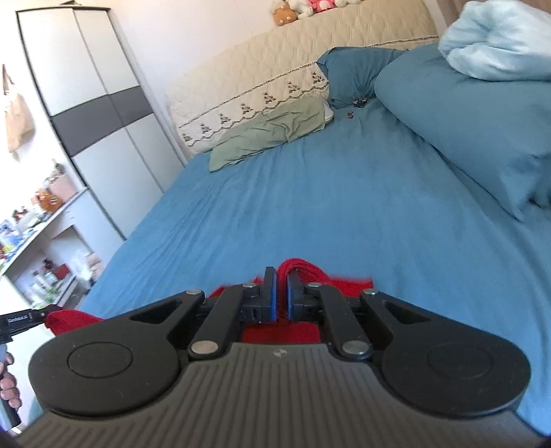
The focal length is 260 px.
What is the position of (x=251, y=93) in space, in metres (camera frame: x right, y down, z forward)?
(-0.174, -0.754, 1.416)

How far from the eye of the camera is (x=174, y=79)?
59.35 inches

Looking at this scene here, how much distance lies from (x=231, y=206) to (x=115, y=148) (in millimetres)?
952

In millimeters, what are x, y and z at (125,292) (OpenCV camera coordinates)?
(-463, 224, 645)

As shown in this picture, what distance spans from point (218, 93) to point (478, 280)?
1607 millimetres

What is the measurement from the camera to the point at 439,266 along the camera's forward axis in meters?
0.328

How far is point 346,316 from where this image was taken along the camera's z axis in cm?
7.3

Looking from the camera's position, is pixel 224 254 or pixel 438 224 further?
pixel 224 254

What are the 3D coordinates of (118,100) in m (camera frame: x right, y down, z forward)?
(-1.044, -0.758, 1.286)

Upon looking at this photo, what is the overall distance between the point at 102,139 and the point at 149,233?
721 millimetres

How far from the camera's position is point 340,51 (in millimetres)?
1173

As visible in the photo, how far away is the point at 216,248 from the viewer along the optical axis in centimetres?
65.5

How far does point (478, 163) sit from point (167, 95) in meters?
1.778

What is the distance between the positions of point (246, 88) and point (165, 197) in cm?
80.3

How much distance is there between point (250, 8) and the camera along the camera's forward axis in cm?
120.7

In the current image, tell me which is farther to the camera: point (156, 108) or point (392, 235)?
point (156, 108)

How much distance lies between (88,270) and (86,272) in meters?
0.035

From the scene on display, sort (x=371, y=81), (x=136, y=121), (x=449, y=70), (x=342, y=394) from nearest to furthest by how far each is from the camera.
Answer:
(x=342, y=394), (x=449, y=70), (x=371, y=81), (x=136, y=121)

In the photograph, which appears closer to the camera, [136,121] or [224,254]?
[224,254]

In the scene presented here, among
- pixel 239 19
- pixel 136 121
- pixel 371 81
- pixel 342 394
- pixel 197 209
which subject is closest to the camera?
pixel 342 394

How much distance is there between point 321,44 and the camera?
47.94 inches

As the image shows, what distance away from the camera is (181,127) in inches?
62.33

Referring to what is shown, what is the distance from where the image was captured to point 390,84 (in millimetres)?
760
